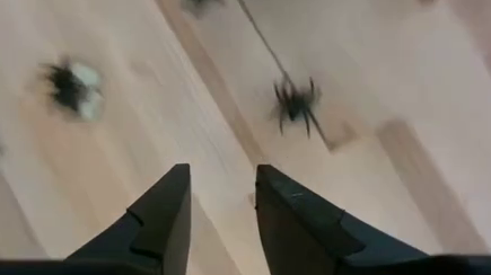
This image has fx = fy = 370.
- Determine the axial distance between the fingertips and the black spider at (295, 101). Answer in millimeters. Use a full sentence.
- The approach-axis offset between the TCP and the black spider at (295, 101) is 107 millimeters.
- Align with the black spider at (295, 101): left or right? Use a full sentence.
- In the photo, the black spider at (295, 101) is found to the right of the gripper.
